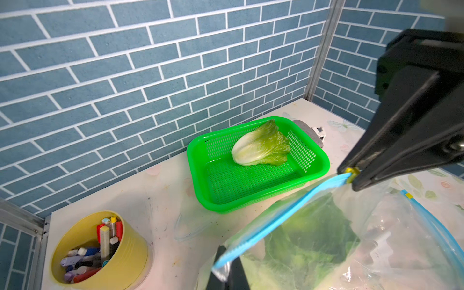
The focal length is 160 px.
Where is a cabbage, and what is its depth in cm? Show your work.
Pixel: (263, 146)
Opposite edges: (239, 164), (285, 136)
Size in the image = sqrt((285 - 239)**2 + (164 - 136)**2) = 54 px
True size ~ 16.5 cm
Depth = focal length * true size / size in the image = 160 * 16.5 / 54 = 48.9 cm
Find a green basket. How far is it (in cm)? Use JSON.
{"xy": [231, 185], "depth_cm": 51.5}
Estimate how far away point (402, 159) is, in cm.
11.0
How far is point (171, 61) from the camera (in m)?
0.45
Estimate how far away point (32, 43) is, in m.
0.30
